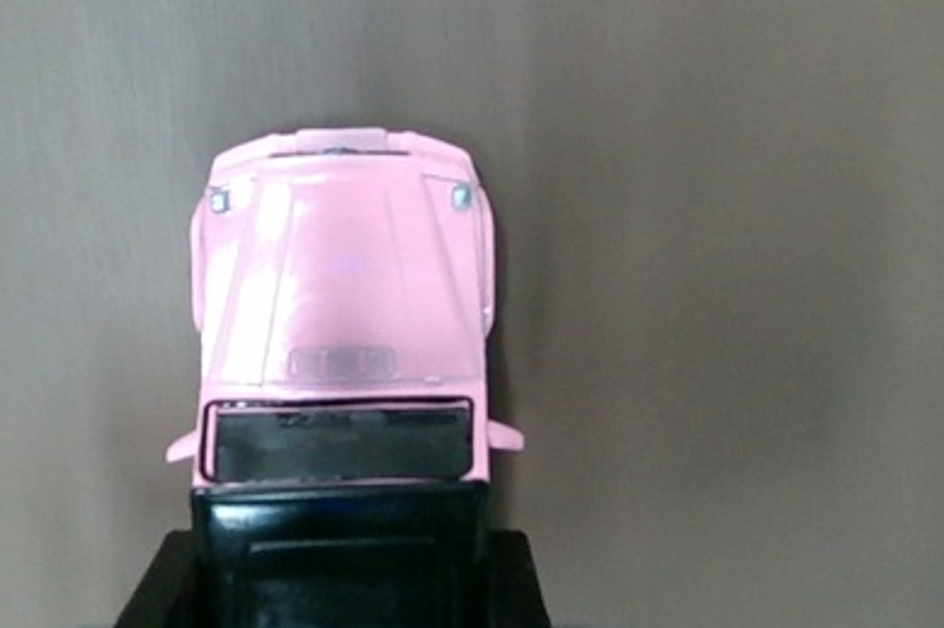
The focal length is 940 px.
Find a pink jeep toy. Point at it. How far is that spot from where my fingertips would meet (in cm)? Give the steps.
Where the fingertips would meet: at (344, 579), depth ≈ 16.4 cm
Pink jeep toy: at (338, 238), depth ≈ 14.6 cm
Forward = object depth - fingertip depth = 14.6 - 16.4 = -1.8 cm
Right of the fingertips ≈ 0.0 cm
Down from the fingertips ≈ -6.0 cm
Distance = √(forward² + right² + down²) = √((-1.8)² + 0.0² + (-6.0)²) = 6.3 cm
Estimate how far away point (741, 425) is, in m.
0.183
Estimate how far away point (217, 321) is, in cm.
14.5
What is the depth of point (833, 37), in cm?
17.6
